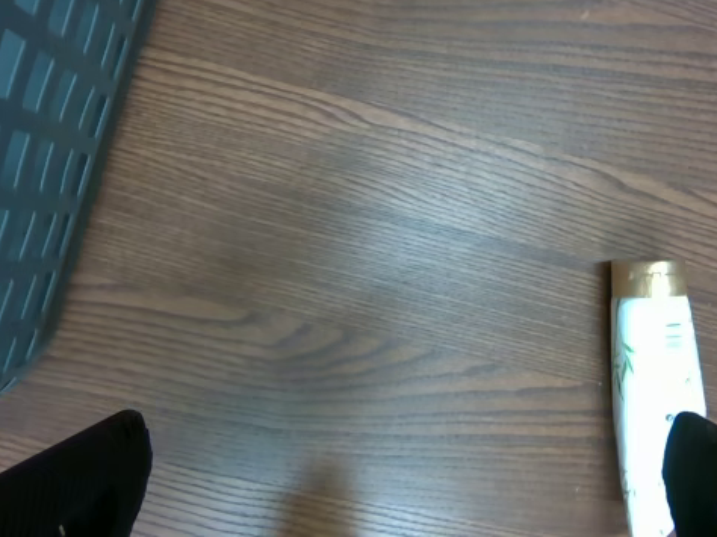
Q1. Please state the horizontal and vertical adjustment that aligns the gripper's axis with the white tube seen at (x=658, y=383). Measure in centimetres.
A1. 17.5 cm to the right; 14.3 cm down

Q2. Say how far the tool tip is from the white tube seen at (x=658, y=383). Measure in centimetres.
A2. 29.6 cm

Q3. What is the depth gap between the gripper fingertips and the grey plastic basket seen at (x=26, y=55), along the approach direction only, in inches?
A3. 5.8 in

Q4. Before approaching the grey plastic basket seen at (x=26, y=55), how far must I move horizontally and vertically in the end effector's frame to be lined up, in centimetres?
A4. 15.4 cm to the left; 6.2 cm up

